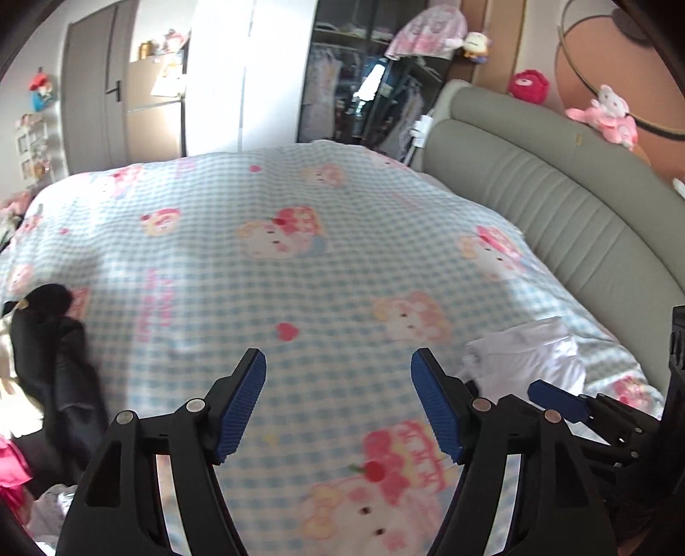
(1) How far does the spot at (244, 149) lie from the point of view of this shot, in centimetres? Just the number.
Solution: 157.7
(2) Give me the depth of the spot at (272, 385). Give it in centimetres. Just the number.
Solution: 34.2
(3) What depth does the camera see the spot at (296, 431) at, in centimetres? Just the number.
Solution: 29.8
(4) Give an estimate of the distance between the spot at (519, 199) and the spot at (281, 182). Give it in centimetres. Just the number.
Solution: 77.6
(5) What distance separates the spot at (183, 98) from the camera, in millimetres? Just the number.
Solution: 1223
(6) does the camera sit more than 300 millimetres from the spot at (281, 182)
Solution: yes
